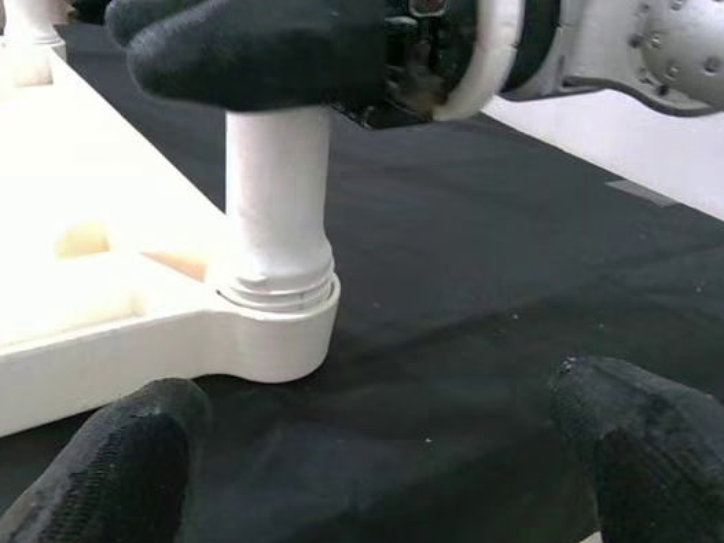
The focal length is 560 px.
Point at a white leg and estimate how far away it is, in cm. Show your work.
Location: (278, 264)
Opposite edges: (227, 209), (323, 209)
Apparent span = 323 - 227 = 96 px
True span: about 3.7 cm
Distance from the camera = focal length * true span / apparent span = 560 * 3.7 / 96 = 21.6 cm
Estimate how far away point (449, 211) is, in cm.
43.5
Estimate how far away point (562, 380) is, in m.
0.098
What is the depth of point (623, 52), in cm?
19.0
